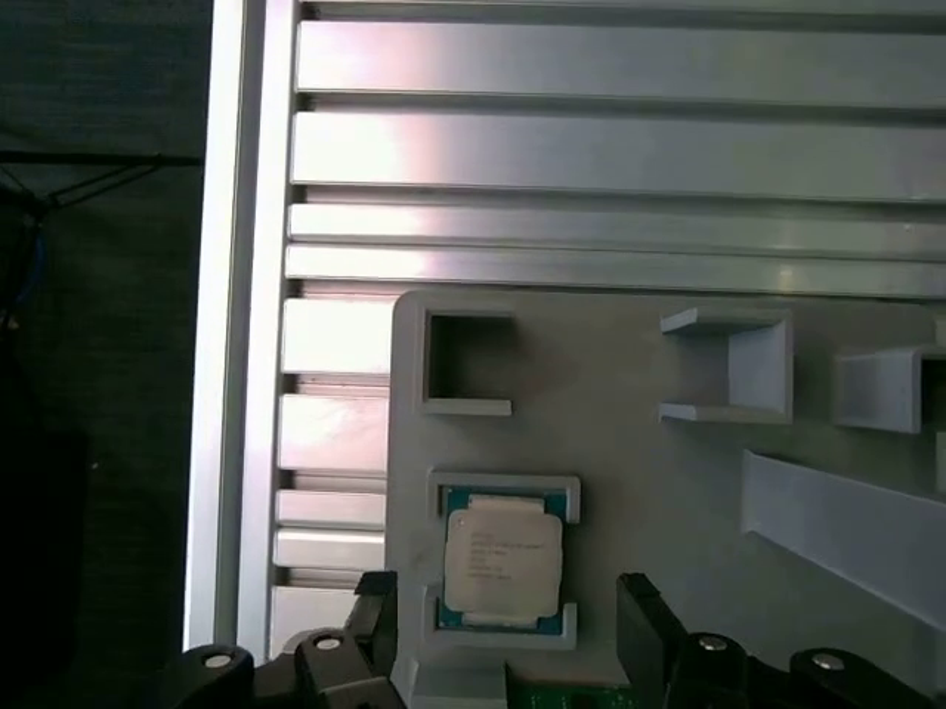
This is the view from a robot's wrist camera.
**Question:** Exceeds 3 cm in width: the small square silvery-grey cpu? Reply YES or NO.
**Answer:** YES

